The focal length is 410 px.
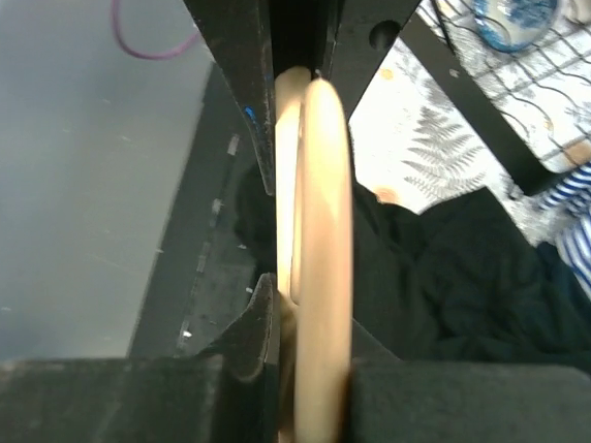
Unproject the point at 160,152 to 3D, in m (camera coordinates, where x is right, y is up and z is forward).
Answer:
(-0.170, 0.087, 0.517)

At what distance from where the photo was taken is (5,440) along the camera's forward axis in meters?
0.030

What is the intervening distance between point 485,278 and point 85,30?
24.71 inches

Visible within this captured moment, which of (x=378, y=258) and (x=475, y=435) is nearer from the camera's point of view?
(x=475, y=435)

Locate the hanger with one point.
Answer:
[323, 220]

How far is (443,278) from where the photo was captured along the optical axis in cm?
42.1

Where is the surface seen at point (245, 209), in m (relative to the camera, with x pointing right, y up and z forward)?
(-0.054, 0.013, 0.441)

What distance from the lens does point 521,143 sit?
1.274ft

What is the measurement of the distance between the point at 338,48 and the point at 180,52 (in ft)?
1.709

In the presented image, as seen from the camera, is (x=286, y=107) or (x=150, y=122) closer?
(x=286, y=107)

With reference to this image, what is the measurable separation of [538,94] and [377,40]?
45.7 cm

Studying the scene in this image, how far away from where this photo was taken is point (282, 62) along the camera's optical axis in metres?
0.140

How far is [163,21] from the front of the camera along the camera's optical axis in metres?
0.588

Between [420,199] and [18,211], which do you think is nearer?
[420,199]

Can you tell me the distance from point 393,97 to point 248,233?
25.2 centimetres

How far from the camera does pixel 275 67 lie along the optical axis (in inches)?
5.53

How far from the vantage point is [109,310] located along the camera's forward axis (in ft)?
1.498

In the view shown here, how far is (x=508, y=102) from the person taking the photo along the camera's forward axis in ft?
1.539
